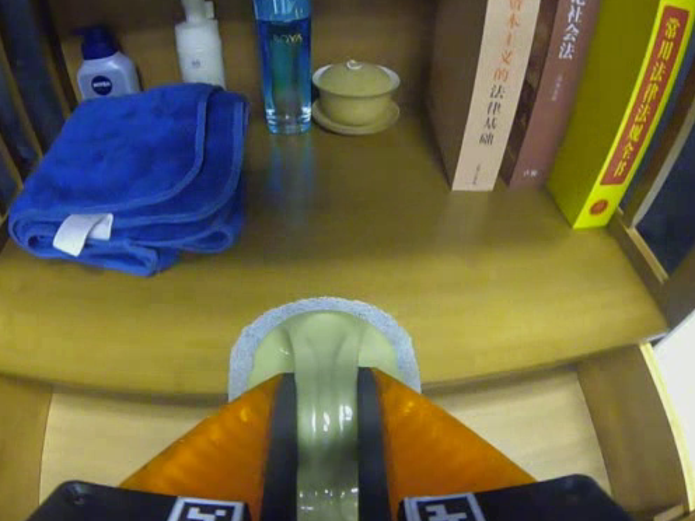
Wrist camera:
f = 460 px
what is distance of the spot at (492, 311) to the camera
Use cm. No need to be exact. Estimated at 31 centimeters.
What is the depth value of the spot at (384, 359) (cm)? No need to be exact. I'd say 16 centimeters.
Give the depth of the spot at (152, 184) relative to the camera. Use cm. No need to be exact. It's about 30 centimeters away.
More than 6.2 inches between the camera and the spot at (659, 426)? yes
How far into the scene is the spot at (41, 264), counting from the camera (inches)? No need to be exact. Approximately 13 inches.
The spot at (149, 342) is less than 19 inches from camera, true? yes
